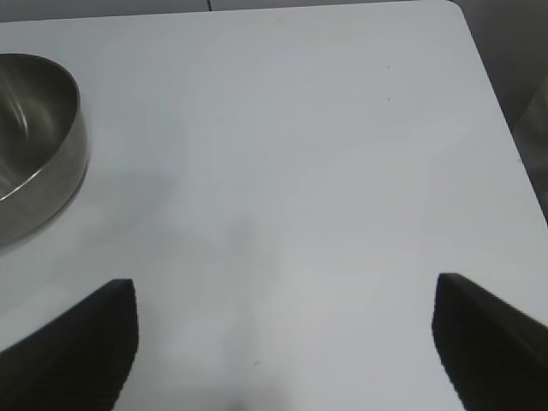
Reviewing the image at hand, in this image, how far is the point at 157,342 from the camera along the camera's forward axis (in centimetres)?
32.2

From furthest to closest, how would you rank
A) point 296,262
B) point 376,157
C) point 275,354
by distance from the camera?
point 376,157 > point 296,262 > point 275,354

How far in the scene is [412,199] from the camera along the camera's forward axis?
0.395 meters

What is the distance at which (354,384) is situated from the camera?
29.9cm

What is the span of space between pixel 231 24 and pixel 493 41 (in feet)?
1.347

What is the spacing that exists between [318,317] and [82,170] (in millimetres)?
252

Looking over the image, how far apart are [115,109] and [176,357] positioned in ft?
0.961

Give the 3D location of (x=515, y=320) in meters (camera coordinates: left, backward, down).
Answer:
(-0.049, -0.092, 0.026)

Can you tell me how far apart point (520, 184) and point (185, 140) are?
0.322 meters

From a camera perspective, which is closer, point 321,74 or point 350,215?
point 350,215

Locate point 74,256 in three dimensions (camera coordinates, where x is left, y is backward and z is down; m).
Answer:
(0.170, -0.370, 0.051)

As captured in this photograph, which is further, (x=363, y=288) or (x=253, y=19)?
(x=253, y=19)

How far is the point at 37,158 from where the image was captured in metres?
0.435

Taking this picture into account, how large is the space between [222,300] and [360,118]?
243 mm

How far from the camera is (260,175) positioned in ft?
1.376

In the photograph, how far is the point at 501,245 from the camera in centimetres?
36.2

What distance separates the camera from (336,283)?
346mm

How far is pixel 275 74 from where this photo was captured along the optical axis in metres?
0.517

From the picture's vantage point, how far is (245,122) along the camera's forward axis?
467mm

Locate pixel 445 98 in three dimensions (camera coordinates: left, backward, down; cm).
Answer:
(-18.2, -47.8, -10.5)

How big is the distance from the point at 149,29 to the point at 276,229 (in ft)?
1.203

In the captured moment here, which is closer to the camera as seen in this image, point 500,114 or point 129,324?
point 129,324

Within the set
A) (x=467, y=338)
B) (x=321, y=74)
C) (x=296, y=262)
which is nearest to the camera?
(x=467, y=338)
